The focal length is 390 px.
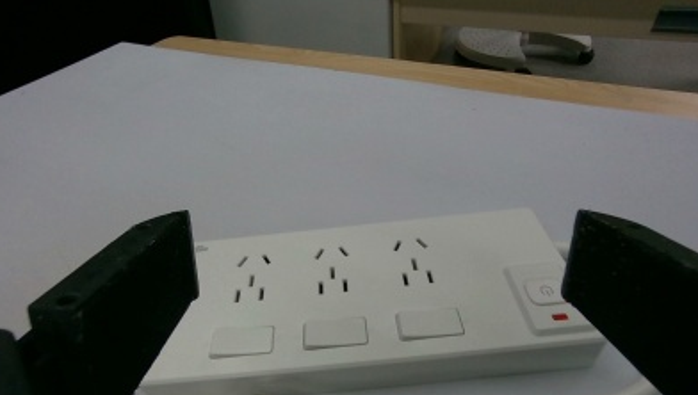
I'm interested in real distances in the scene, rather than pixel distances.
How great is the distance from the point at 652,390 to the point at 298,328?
0.519 ft

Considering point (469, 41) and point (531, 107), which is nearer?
point (531, 107)

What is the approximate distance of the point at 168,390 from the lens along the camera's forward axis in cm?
17.3

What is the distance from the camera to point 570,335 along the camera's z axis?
172mm

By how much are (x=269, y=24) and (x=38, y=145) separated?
126.1 centimetres

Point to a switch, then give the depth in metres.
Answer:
(543, 292), 0.185 metres

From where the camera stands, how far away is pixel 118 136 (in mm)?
388

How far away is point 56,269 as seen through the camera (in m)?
0.256

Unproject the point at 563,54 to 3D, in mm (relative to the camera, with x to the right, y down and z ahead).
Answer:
(937, -626, 1693)

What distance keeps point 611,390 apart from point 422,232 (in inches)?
4.44

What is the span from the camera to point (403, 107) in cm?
38.2

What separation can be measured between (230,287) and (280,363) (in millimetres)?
54

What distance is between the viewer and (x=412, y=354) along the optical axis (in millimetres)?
171

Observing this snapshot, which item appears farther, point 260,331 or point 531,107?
point 531,107

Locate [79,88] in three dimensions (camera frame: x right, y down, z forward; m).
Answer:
(-0.352, -0.143, 0.496)

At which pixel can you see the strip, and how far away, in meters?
(376, 296), 0.194 meters

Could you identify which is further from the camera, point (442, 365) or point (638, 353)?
point (442, 365)

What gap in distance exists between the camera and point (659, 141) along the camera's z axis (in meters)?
0.307

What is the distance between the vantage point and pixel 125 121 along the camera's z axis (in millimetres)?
409
